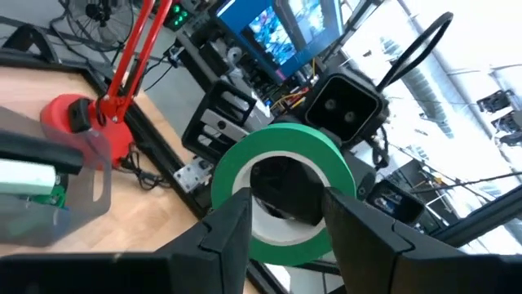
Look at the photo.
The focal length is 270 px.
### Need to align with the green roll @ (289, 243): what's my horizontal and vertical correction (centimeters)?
0.1 cm to the right, 1.9 cm down

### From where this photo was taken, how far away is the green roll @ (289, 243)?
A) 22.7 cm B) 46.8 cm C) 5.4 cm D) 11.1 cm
D

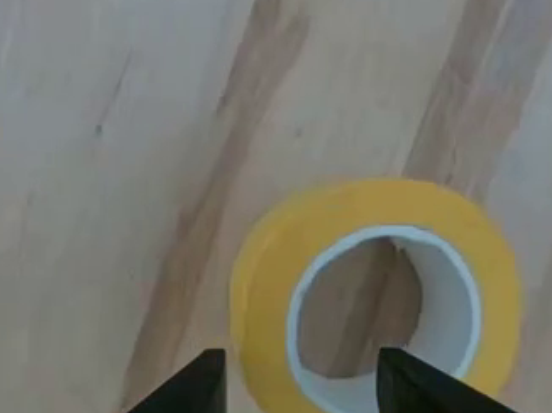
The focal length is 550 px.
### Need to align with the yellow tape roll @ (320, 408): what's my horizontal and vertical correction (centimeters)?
0.5 cm to the right, 1.1 cm down

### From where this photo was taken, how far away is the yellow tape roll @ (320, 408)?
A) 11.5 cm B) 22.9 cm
A

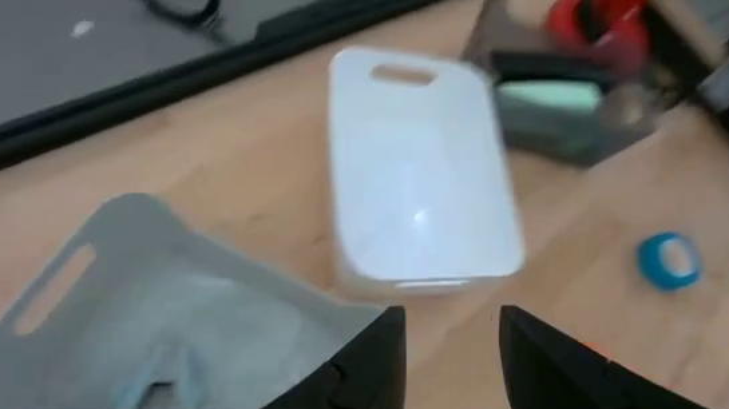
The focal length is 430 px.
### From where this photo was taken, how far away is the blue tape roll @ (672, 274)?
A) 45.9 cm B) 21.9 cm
A

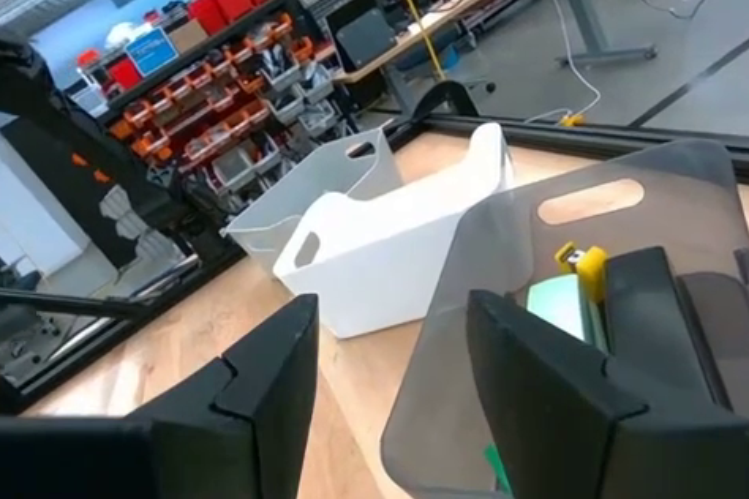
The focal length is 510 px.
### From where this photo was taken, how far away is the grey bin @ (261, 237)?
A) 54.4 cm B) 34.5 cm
A

